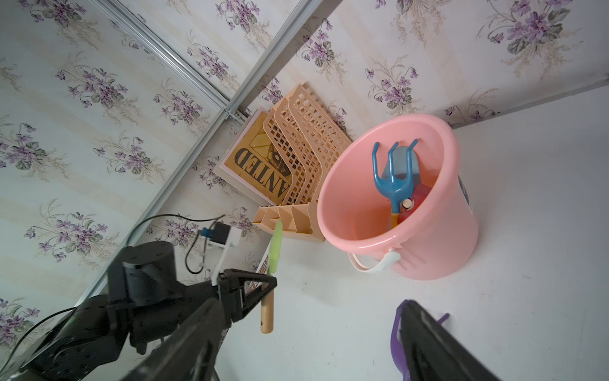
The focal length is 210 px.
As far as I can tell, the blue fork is 36 centimetres from the camera.
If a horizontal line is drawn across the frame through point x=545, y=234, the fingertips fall below it.
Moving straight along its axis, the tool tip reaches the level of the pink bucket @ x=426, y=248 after 15 centimetres.
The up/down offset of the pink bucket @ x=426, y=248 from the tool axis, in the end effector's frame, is 9 centimetres down.
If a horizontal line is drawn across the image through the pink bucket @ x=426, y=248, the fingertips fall below it.
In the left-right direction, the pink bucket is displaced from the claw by 15 centimetres to the right.
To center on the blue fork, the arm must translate right.
